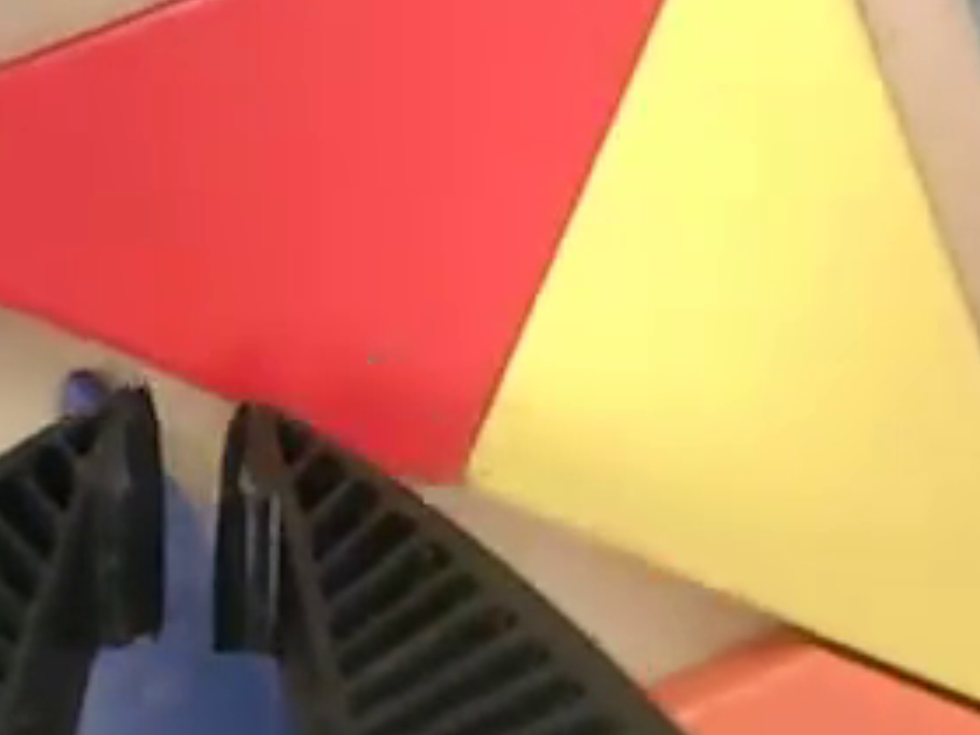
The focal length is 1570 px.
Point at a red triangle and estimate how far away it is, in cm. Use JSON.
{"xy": [299, 180], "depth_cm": 14.0}
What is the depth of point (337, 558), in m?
0.109
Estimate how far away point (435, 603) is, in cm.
10.5
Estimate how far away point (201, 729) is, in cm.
13.4
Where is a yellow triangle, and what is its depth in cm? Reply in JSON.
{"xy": [750, 390], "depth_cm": 14.5}
